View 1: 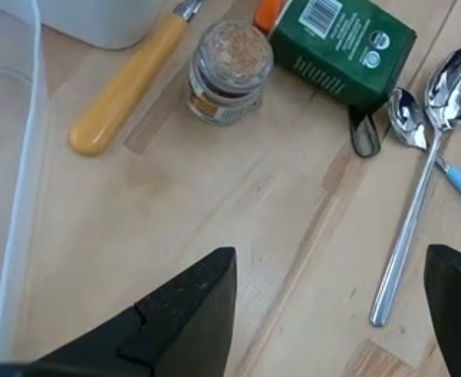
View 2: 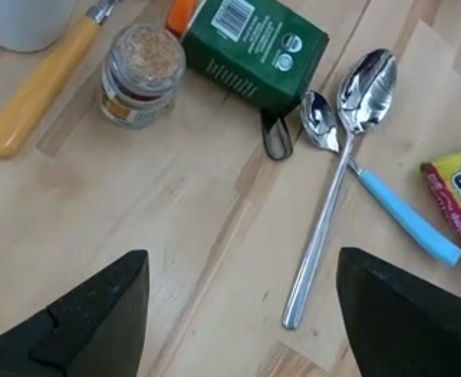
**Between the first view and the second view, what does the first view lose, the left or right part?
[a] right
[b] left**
[a] right

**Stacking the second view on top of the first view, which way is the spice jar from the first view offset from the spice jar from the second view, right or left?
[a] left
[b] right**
[b] right

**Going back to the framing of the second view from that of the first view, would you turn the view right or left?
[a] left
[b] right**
[b] right

